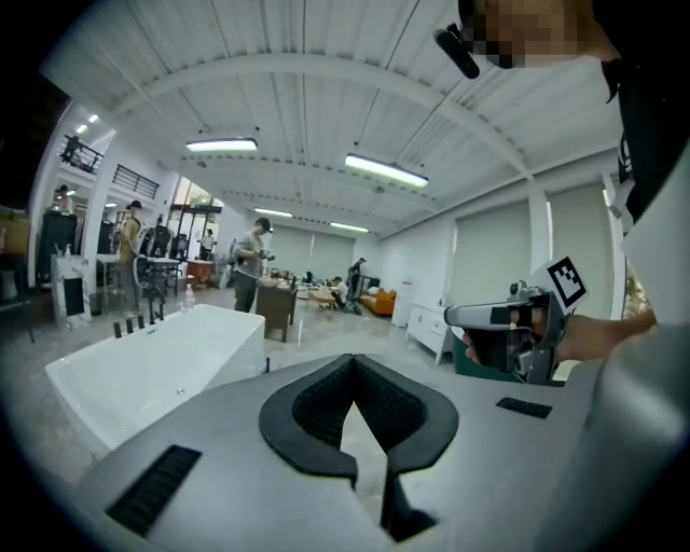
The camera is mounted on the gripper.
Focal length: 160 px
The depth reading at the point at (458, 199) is 2.55 meters.
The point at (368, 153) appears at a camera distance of 2.14 meters.
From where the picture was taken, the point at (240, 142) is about 1.58 meters away.
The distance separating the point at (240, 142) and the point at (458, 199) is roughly 3.63 meters.
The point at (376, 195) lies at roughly 3.52 meters from the camera.
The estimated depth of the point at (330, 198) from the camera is 4.08 meters.
